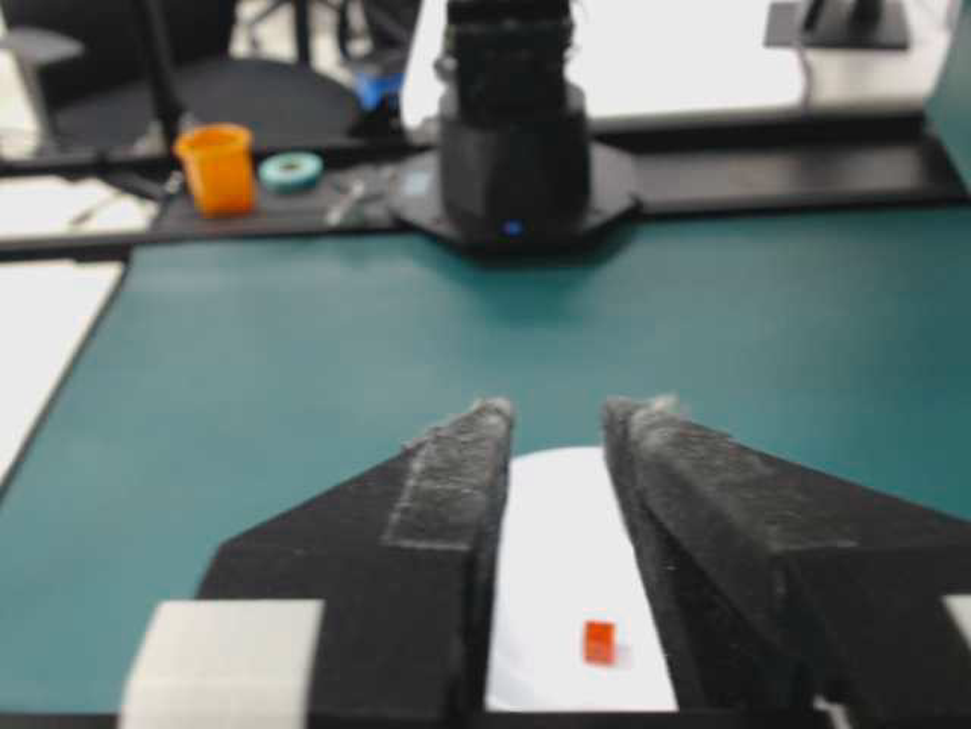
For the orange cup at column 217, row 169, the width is 5.5 centimetres.
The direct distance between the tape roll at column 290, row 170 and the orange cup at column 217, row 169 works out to 8.5 centimetres.
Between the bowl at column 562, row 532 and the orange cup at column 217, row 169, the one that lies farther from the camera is the orange cup.
